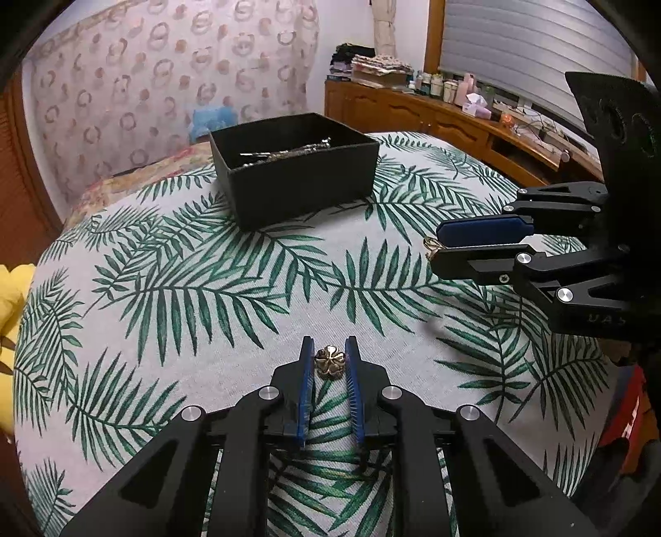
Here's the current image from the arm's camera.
Seen from the camera, the surface at (300,90) lies at a depth of 165.6 centimeters.
Of the surface at (294,137) and the surface at (474,367), the one nearer the lens is the surface at (474,367).
From the camera's viewpoint, the closer of the surface at (410,371) and the surface at (181,262) is the surface at (410,371).
The surface at (149,369) appears at a camera distance of 11.6 centimeters.
The surface at (203,262) has a depth from the camera of 17.3 centimeters.
The 3D distance between the surface at (294,137) and the surface at (474,367) comes to 29.2 centimeters.
The real-world distance between the surface at (300,90) and the surface at (410,371) is approximately 224.6 centimeters.
